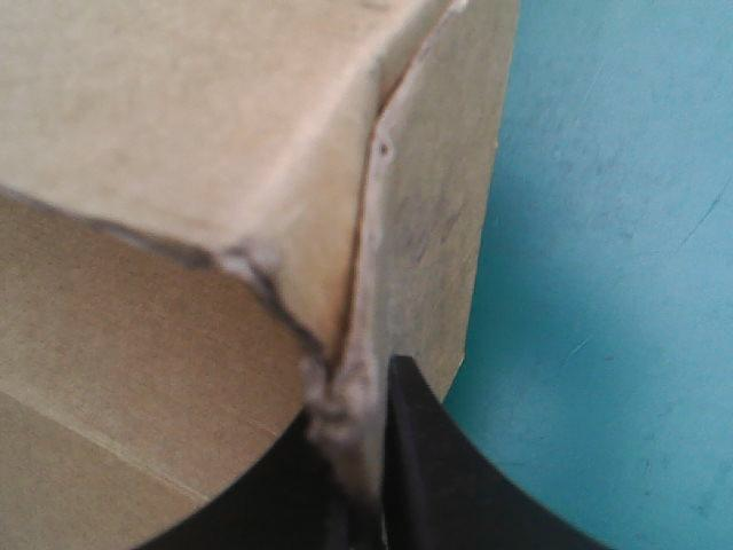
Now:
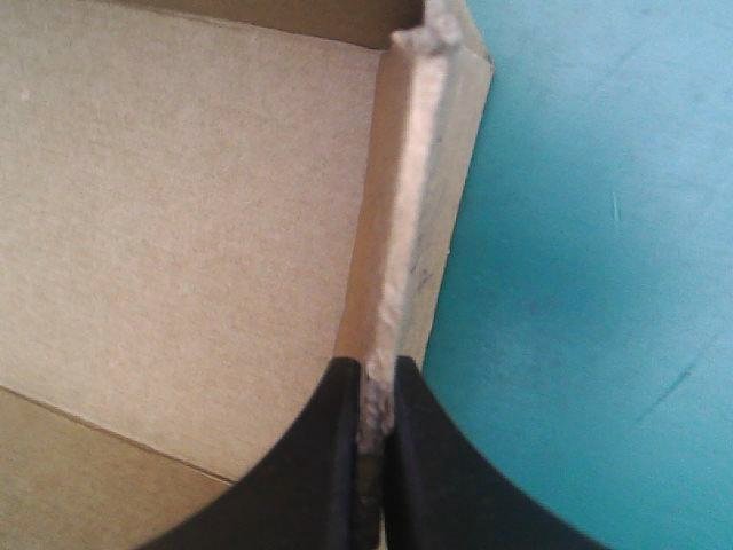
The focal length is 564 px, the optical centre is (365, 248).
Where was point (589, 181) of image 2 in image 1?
[640, 80]
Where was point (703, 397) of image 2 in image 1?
out of view
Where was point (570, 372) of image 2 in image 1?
[636, 220]
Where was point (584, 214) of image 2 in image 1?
[638, 103]
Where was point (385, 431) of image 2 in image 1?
on the gripper
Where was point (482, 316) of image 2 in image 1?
[566, 185]
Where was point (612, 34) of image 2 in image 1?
out of view
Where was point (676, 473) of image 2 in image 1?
[724, 290]
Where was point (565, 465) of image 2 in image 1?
[636, 296]
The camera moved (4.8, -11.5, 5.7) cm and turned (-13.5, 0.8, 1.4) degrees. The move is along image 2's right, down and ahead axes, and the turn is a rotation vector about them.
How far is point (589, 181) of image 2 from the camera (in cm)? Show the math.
Same point in image 1: (640, 80)
Lens distortion: small
Corrected for the turn = (640, 80) rotated by (13.5, -0.8, -1.4) degrees = (653, -85)
Disparity in y = -85 - 181 = -266 px
Pixels from centre = -85 - 248 = -333 px
Depth = (focal length × move down - pixels from centre × move ahead) / disparity = (564 × (-11.5) - (-333) × 5.7) / (-266) = (-6486 - (-1898.1)) / (-266) = -4587.9 / (-266) = 17.2 cm
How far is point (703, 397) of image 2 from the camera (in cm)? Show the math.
Same point in image 1: out of view, so can't triangulate
Depth ≈ 17.5 cm
